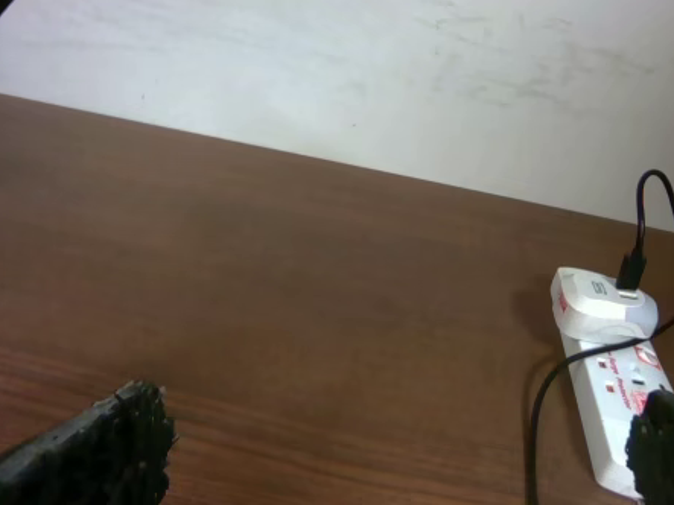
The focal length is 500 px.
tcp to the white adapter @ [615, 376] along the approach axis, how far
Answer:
19.0 centimetres
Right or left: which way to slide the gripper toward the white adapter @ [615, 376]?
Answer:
right
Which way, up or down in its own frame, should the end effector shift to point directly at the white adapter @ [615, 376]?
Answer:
down
